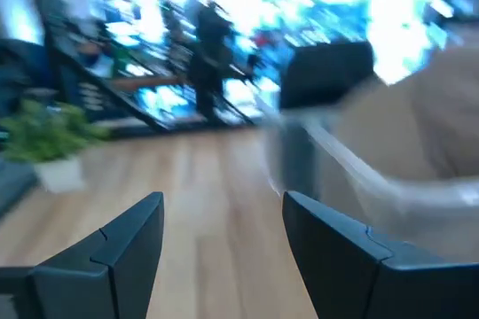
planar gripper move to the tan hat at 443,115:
right 20.2 centimetres; up 0.4 centimetres
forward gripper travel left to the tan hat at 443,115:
15.4 centimetres
